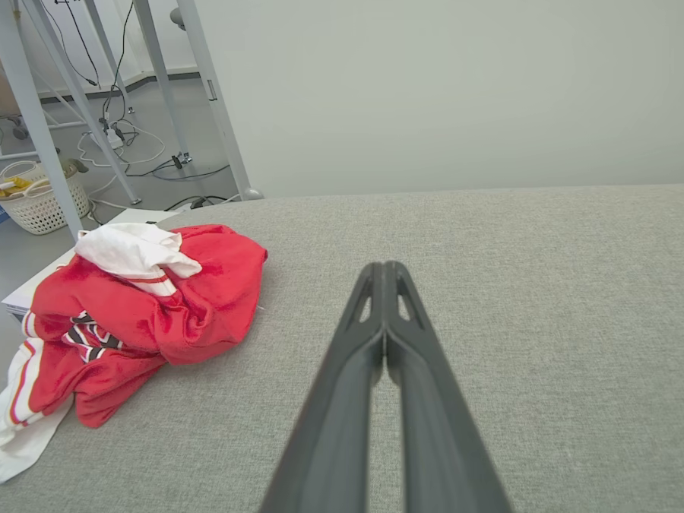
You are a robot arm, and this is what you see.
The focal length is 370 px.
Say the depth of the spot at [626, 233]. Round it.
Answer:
Around 33 cm.
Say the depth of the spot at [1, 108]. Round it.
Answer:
Around 214 cm.
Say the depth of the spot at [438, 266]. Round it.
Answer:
Around 32 cm.
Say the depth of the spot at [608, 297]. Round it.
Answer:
Around 27 cm.
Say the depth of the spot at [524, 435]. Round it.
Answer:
Around 21 cm.
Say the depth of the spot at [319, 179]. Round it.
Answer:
Around 73 cm.
